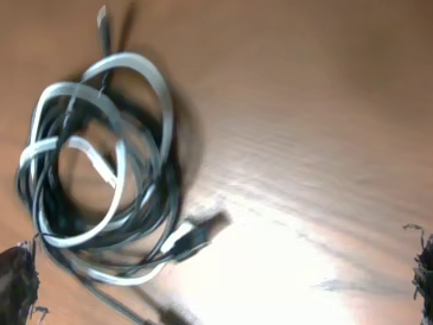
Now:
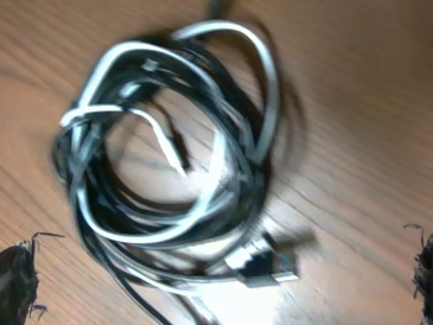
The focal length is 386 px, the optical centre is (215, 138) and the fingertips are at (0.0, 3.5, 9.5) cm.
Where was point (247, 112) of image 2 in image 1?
[148, 123]
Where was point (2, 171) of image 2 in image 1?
out of view
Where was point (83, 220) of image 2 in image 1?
[43, 234]
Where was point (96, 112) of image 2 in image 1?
[42, 145]
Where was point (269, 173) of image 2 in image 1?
[179, 168]
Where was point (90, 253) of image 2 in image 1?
[59, 264]
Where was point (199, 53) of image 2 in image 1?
[106, 82]
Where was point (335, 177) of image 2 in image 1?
[232, 160]
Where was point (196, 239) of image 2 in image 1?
[137, 234]
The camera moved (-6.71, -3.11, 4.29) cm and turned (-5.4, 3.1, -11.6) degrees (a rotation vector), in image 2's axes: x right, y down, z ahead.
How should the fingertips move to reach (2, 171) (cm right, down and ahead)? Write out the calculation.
Match in image 1: out of view, so can't triangulate
Estimated depth ≈ 27.8 cm
Right of the camera ≈ -15.5 cm
Down from the camera ≈ 2.4 cm
Offset = (right, down, depth) - fingertips = (-15.5, 2.4, 27.8) - (0.0, 3.5, 9.5) = (-15.5, -1.1, 18.3) cm
Between the fingers? no
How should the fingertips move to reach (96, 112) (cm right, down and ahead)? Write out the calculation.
Match in image 1: (42, 145)
Lens distortion: small
Corrected for the turn = (42, 145) rotated by (5.4, -3.1, 11.6) degrees = (21, 70)
Parallax in x = 21 - 96 = -75 px
Pixels from centre = 21 - 215 = -194 px
Depth = (focal length · move right - pixels from centre · move ahead) / parallax = (386 · (-6.71) - (-194) · 4.29) / (-75) = (-2590.06 - (-832.26)) / (-75) = -1757.8 / (-75) = 23.4 cm
Right of the camera = (x - centre x) · depth / focal length = (96 - 215) · 23.4 / 386 = -7.2 cm
Down from the camera = (y - centre y) · depth / focal length = (112 - 138) · 23.4 / 386 = -1.6 cm
Offset = (right, down, depth) - fingertips = (-7.2, -1.6, 23.4) - (0.0, 3.5, 9.5) = (-7.2, -5.1, 13.9) cm
Between the fingers? no
